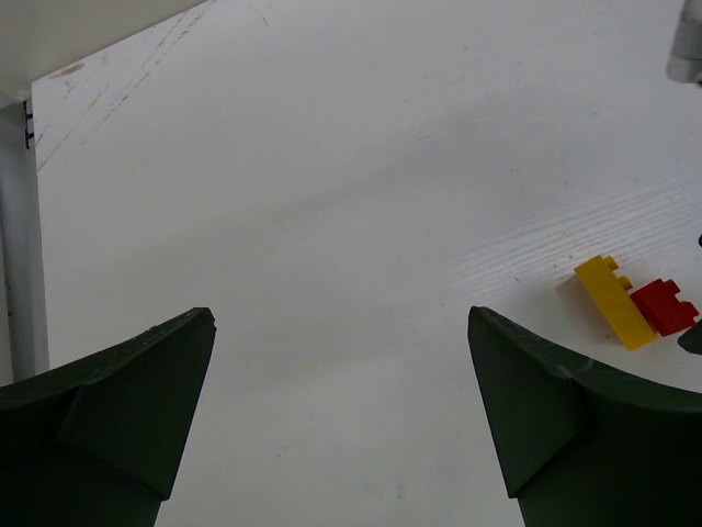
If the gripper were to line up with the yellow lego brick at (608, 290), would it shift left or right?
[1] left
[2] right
2
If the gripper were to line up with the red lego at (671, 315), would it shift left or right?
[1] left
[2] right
2
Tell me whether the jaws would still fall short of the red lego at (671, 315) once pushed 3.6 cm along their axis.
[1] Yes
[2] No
1
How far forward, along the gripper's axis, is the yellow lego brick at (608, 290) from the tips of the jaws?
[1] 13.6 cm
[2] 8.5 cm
2
